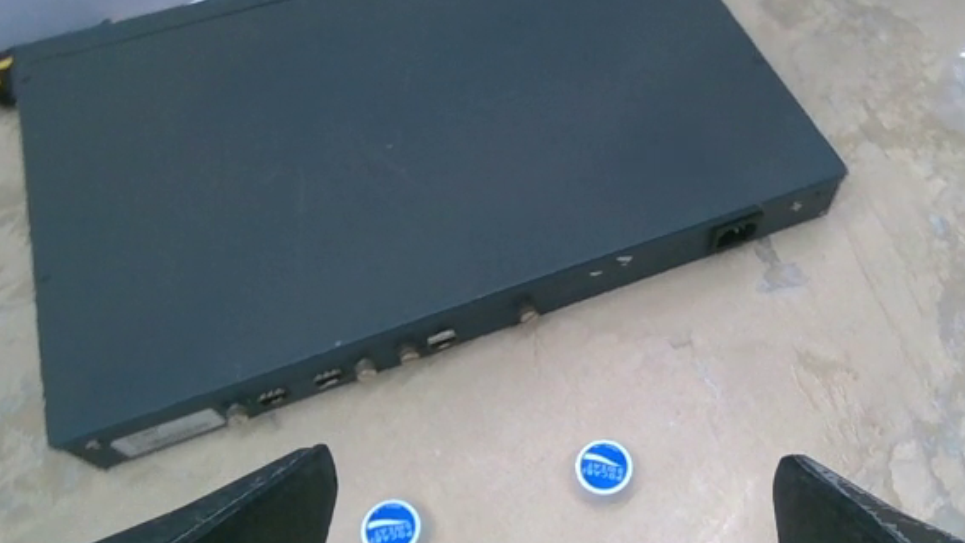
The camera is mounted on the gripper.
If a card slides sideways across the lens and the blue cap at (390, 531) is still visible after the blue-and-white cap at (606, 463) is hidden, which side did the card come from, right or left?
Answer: right
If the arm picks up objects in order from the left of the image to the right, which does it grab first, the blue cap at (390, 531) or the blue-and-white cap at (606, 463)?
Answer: the blue cap
